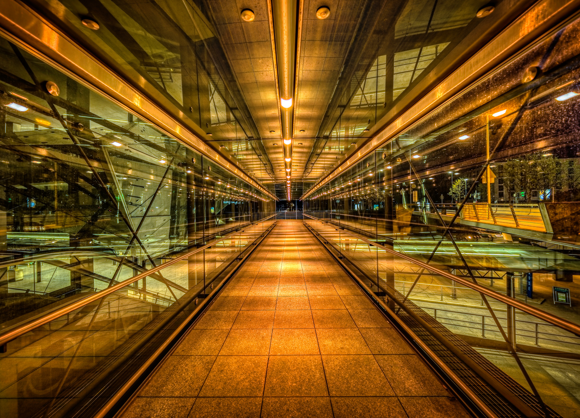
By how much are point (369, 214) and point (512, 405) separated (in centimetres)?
464

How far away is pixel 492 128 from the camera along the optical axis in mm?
6090

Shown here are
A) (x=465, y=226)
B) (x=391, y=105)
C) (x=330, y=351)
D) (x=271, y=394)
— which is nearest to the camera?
(x=271, y=394)

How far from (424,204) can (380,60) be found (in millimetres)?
3542

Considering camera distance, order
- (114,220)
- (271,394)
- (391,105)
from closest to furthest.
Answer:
1. (271,394)
2. (391,105)
3. (114,220)

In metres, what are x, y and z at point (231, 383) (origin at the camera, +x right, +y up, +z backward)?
(-0.42, -1.25, -1.55)

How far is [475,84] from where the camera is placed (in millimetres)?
1572

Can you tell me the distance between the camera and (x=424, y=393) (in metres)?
1.45

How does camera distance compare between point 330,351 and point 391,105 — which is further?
point 391,105

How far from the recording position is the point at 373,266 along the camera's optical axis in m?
4.90

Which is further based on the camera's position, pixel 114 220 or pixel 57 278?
pixel 114 220

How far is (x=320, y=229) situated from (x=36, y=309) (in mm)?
8503

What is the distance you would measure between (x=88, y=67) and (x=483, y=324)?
9.62 m

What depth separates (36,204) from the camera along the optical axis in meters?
5.39

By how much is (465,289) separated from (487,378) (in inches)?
466

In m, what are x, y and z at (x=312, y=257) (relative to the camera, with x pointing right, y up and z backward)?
(0.56, -1.21, -5.37)

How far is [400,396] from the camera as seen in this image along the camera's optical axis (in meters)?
1.43

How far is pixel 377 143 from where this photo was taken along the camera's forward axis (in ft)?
10.4

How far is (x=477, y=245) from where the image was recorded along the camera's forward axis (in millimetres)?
12773

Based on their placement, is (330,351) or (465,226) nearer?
(330,351)

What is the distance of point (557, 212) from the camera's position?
6289mm

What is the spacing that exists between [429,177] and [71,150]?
15785 mm

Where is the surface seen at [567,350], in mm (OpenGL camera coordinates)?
(8288, -4222, -6473)
